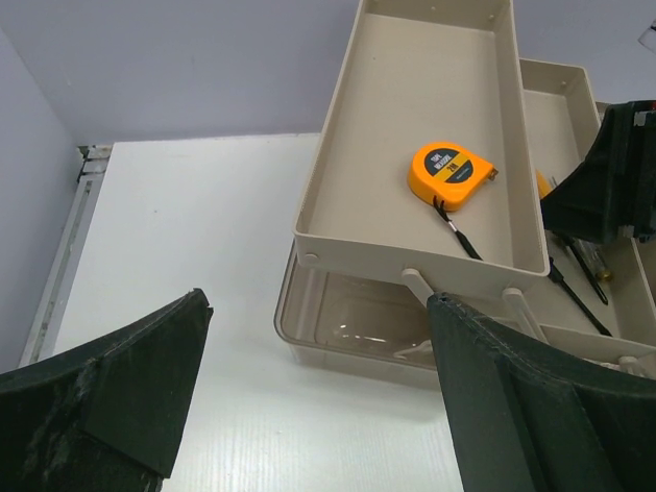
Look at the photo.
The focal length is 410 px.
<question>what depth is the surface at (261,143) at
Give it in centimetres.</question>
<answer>About 64.8 centimetres.</answer>
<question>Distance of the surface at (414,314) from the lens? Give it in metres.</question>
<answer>About 0.489 metres.</answer>
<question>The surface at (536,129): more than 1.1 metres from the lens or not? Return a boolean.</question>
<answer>false</answer>
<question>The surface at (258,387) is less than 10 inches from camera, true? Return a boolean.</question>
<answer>false</answer>
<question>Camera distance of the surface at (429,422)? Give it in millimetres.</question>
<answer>About 422 millimetres.</answer>
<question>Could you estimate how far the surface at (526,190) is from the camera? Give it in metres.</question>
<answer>Its depth is about 0.312 metres.</answer>
